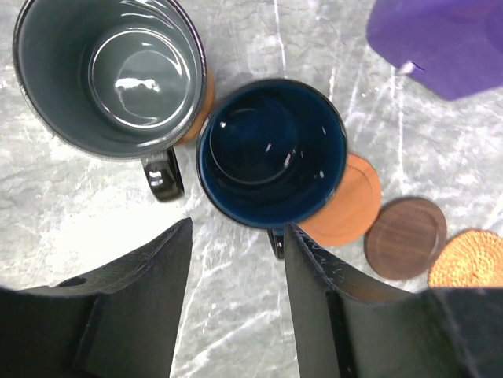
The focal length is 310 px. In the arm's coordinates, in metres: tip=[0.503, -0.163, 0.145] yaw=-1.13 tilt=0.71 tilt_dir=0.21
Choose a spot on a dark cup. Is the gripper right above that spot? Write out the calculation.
Dark cup: at (273, 143)
Going straight down, the gripper lands at: (229, 209)
Gap right in the picture ≈ 0.045 m
Gap up in the picture ≈ 0.035 m
Picture right, in the arm's axes = (cos(yaw), sin(yaw)) = (cos(-1.13), sin(-1.13)) = (0.427, -0.904)
Picture up, in the arm's axes = (-sin(yaw), cos(yaw)) = (0.904, 0.427)
Move = gap right · picture right + gap up · picture up = 0.045 · (0.427, -0.904) + 0.035 · (0.904, 0.427) = (0.051, -0.026) m
New position = tip + move = (0.503, -0.163) + (0.051, -0.026) = (0.554, -0.189) m
Length of the move = √(0.051² + (-0.026)²) = 0.057 m
Lined up (within 0.02 m)? 0.057 ≥ 0.02, so no
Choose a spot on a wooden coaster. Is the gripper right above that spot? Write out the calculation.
Wooden coaster: at (351, 210)
Going straight down, the gripper lands at: (229, 209)
Gap right in the picture ≈ 0.125 m
Gap up in the picture ≈ -0.027 m
Picture right, in the arm's axes = (cos(yaw), sin(yaw)) = (cos(-1.13), sin(-1.13)) = (0.427, -0.904)
Picture up, in the arm's axes = (-sin(yaw), cos(yaw)) = (0.904, 0.427)
Move = gap right · picture right + gap up · picture up = 0.125 · (0.427, -0.904) + (-0.027) · (0.904, 0.427) = (0.029, -0.125) m
New position = tip + move = (0.503, -0.163) + (0.029, -0.125) = (0.532, -0.288) m
Length of the move = √(0.029² + (-0.125)²) = 0.128 m
Lined up (within 0.02 m)? 0.128 ≥ 0.02, so no
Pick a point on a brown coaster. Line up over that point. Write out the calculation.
Brown coaster: at (405, 238)
Going straight down, the gripper lands at: (229, 209)
Gap right in the picture ≈ 0.187 m
Gap up in the picture ≈ -0.057 m
Picture right, in the arm's axes = (cos(yaw), sin(yaw)) = (cos(-1.13), sin(-1.13)) = (0.427, -0.904)
Picture up, in the arm's axes = (-sin(yaw), cos(yaw)) = (0.904, 0.427)
Move = gap right · picture right + gap up · picture up = 0.187 · (0.427, -0.904) + (-0.057) · (0.904, 0.427) = (0.028, -0.193) m
New position = tip + move = (0.503, -0.163) + (0.028, -0.193) = (0.531, -0.356) m
Length of the move = √(0.028² + (-0.193)²) = 0.195 m
Lined up to begin with (within 0.02 m)? 0.195 ≥ 0.02, so no
